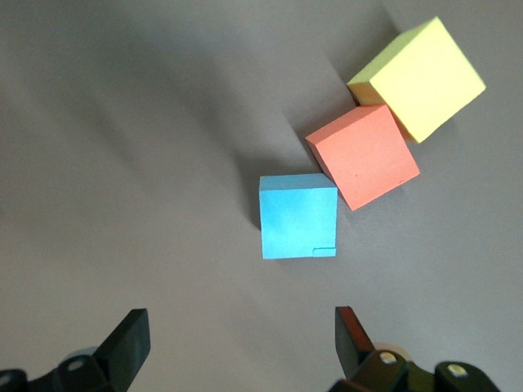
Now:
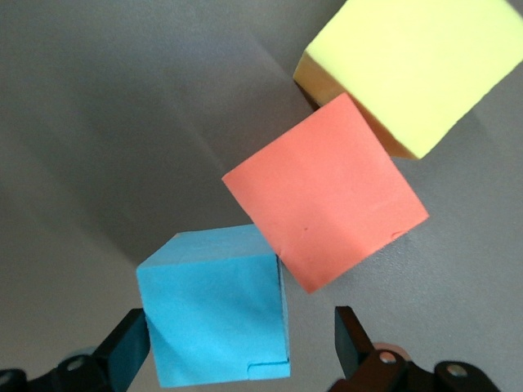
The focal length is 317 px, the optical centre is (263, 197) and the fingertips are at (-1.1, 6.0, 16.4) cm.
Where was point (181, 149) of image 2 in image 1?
[272, 123]
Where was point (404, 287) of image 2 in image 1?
[397, 220]
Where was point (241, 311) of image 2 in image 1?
[313, 218]
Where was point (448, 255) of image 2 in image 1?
[425, 201]
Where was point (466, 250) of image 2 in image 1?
[436, 199]
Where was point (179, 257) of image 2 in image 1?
[279, 186]
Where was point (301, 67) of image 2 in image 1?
[359, 83]
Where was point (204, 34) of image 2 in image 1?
[295, 50]
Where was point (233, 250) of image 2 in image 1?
[309, 185]
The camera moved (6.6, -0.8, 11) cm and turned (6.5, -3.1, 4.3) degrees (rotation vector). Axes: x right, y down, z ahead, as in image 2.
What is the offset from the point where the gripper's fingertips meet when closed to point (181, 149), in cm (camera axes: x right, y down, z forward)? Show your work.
Match in image 1: (272, 123)
Lens distortion: small
Without the rotation = (272, 123) rotated by (-6.5, 3.1, -4.3) degrees = (285, 159)
Disparity in x = 285 - 181 = 104 px
Pixels from centre = 285 - 263 = 22 px
Depth = (focal length × move right - pixels from centre × move ahead) / disparity = (317 × 6.6 - 22 × 11) / 104 = (2092.2 - 242) / 104 = 1850.2 / 104 = 17.8 cm
Right of the camera = (x - centre x) × depth / focal length = (181 - 263) × 17.8 / 317 = -4.6 cm
Down from the camera = (y - centre y) × depth / focal length = (149 - 197) × 17.8 / 317 = -2.7 cm
Offset = (right, down, depth) - fingertips = (-4.6, -2.7, 17.8) - (-1.1, 6.0, 16.4) = (-3.5, -8.7, 1.4) cm
Would the fingertips close on that exact spot? no
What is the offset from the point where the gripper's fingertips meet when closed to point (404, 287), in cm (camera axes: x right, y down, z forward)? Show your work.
Match in image 1: (397, 220)
Lens distortion: small
Without the rotation = (397, 220) rotated by (-6.5, 3.1, -4.3) degrees = (422, 246)
Disparity in y = 246 - 287 = -41 px
Pixels from centre = 246 - 197 = 49 px
Depth = (focal length × move down - pixels from centre × move ahead) / disparity = (317 × (-0.8) - 49 × 11) / (-41) = (-253.6 - 539) / (-41) = -792.6 / (-41) = 19.3 cm
Right of the camera ≈ 8.7 cm
Down from the camera ≈ 5.6 cm
Offset = (right, down, depth) - fingertips = (8.7, 5.6, 19.3) - (-1.1, 6.0, 16.4) = (9.8, -0.4, 2.9) cm
Would the fingertips close on that exact spot? no
